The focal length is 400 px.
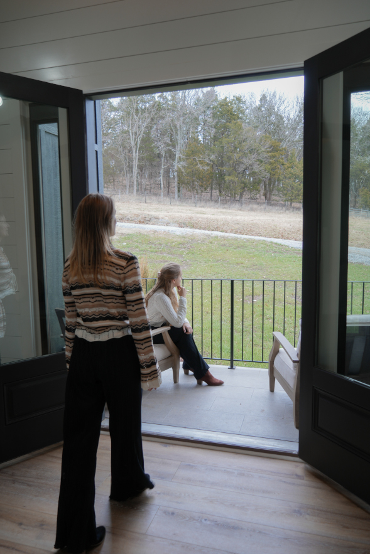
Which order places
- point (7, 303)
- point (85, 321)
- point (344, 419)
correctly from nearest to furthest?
point (85, 321)
point (344, 419)
point (7, 303)

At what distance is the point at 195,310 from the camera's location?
7.24 m

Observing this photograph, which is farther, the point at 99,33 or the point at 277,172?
the point at 277,172

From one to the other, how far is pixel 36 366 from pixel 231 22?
2310mm

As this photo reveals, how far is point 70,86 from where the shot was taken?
261 centimetres

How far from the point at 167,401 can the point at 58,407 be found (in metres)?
1.03

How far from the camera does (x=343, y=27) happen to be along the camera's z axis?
2.06 metres

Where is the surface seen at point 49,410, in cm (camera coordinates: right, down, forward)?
(-84, 83, 247)

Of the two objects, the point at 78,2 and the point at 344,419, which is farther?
the point at 78,2

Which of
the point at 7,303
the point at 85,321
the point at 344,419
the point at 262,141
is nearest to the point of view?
the point at 85,321

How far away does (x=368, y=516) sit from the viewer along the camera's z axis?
1.86 metres

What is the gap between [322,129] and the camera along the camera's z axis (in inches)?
81.8

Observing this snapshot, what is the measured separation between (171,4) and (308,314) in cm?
197

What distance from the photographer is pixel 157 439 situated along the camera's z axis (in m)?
2.57

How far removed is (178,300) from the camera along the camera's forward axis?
3750mm

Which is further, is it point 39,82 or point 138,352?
point 39,82

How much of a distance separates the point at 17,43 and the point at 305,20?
1846mm

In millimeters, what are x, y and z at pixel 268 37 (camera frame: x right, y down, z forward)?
(464, -1332, 2190)

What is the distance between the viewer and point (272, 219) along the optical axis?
23.9 ft

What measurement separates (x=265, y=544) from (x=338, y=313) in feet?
3.76

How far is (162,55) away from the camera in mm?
2404

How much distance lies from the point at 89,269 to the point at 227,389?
2396 millimetres

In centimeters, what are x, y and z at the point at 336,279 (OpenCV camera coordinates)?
(81, 1, 212)
